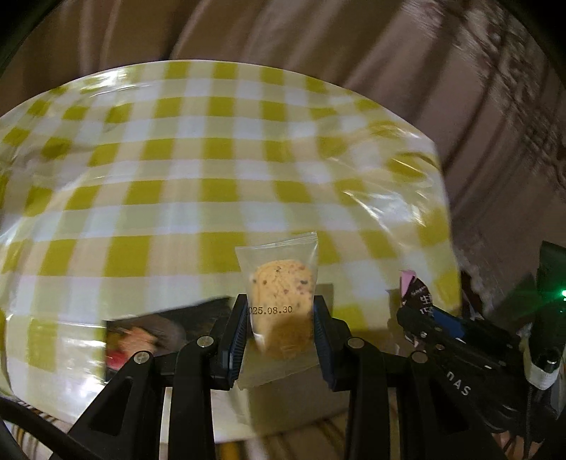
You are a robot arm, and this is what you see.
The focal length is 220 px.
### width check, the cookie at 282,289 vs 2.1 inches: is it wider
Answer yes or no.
No.

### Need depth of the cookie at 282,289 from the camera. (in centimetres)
Somewhere near 11.2 centimetres.

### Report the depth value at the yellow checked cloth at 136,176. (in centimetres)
27.3 centimetres or so.

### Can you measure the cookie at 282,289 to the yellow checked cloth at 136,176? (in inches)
11.9 inches or so.

